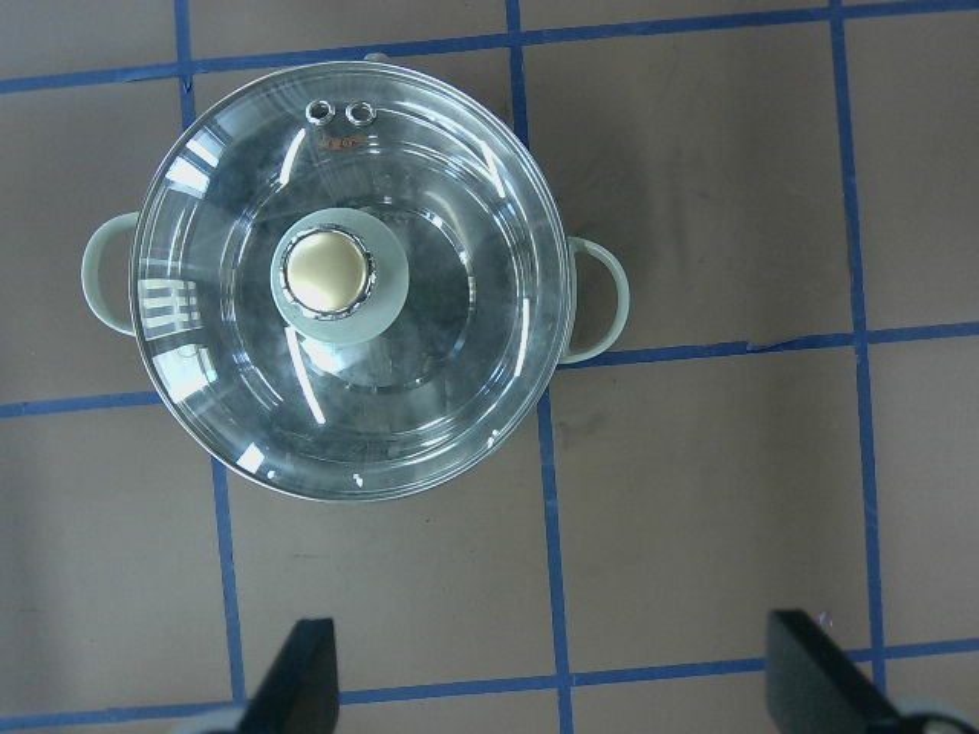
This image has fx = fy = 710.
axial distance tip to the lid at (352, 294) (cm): 17.3
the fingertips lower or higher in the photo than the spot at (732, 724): higher
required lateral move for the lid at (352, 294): left
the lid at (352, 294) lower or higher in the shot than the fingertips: higher
